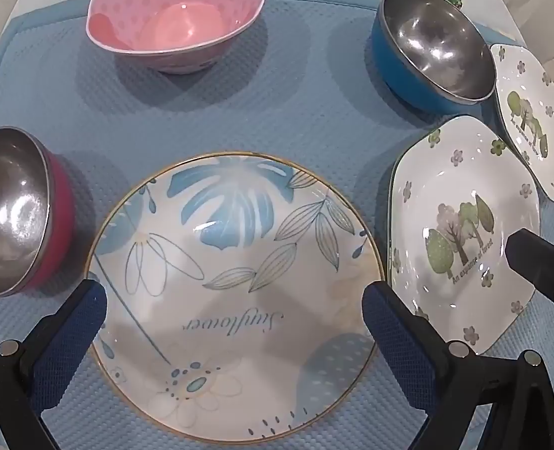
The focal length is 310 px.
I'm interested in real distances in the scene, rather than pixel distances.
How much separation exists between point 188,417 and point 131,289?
0.099 meters

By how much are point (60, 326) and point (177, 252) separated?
0.121 meters

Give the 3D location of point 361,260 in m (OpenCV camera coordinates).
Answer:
(0.057, 0.024, 0.203)

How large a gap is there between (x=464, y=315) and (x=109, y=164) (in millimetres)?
302

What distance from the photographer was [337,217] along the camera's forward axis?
8.04 inches

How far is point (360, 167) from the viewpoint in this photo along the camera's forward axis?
228mm

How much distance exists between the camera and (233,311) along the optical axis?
191 mm

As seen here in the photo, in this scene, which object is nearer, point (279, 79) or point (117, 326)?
point (117, 326)

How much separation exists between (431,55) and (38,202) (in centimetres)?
35.8

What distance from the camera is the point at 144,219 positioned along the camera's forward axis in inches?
7.35

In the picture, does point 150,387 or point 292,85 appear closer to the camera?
point 150,387

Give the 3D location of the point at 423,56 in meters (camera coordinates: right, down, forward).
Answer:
(0.145, -0.152, 0.237)

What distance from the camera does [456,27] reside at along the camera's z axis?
210mm

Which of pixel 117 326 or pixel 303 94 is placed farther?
pixel 303 94

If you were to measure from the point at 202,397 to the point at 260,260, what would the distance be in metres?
0.104

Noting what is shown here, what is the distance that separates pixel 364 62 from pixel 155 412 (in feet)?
1.073

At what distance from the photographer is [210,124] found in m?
0.214

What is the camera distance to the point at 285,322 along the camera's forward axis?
0.641 ft

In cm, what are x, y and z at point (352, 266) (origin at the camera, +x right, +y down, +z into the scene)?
(5.1, 2.8, 20.2)

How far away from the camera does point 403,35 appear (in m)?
0.228

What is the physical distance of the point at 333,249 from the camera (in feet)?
0.664
